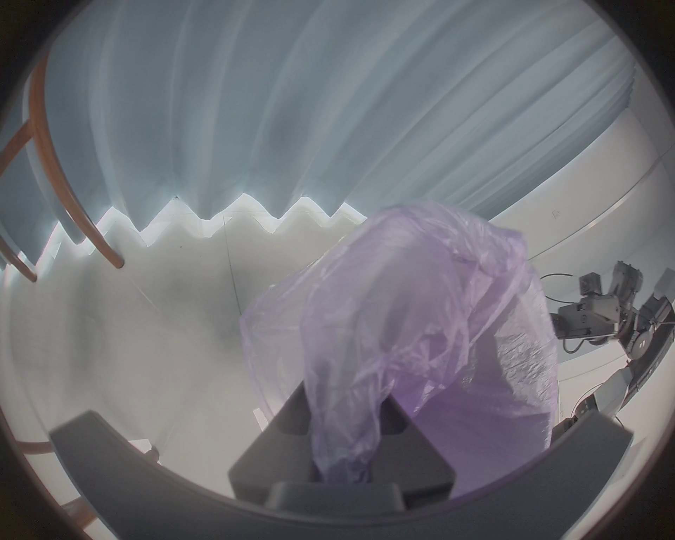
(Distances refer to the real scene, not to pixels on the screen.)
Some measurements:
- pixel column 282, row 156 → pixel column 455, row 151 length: 590mm.
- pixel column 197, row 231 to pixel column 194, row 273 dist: 136mm.
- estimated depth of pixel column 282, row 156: 422mm.
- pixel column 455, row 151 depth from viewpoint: 505mm.
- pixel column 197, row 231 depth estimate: 443mm.
